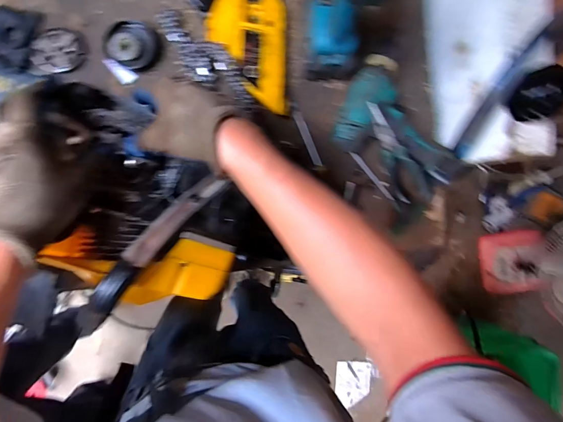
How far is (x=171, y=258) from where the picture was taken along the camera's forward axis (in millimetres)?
347

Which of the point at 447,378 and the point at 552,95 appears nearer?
the point at 447,378

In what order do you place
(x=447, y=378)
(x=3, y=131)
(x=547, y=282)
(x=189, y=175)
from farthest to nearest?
(x=547, y=282), (x=189, y=175), (x=3, y=131), (x=447, y=378)

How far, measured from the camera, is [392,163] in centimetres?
51.6

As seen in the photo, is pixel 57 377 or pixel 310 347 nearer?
pixel 310 347

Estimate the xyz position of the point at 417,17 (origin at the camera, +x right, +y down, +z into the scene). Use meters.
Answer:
(0.222, -0.320, 0.563)

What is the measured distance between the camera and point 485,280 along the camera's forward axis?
4.813 ft

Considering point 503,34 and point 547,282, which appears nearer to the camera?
point 503,34

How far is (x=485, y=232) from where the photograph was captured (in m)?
1.428

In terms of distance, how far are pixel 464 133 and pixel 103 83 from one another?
0.557 metres

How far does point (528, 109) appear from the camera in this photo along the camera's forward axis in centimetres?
43.9

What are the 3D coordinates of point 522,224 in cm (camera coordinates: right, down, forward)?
(92.5, 5.4, 133.8)

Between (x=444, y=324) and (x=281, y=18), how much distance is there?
0.460 metres

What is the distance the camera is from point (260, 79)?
491 millimetres

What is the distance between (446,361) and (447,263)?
1.252 metres

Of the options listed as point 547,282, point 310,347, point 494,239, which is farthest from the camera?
point 494,239

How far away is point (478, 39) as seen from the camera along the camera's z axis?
1.630 feet

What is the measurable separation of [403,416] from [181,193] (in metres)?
0.278

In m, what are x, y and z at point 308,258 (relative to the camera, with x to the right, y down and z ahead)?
(0.023, 0.042, 0.296)

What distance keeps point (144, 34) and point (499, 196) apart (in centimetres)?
142.1

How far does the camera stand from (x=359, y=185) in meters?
0.533

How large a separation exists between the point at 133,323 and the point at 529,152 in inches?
56.27

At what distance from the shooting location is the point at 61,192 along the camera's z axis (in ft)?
0.896
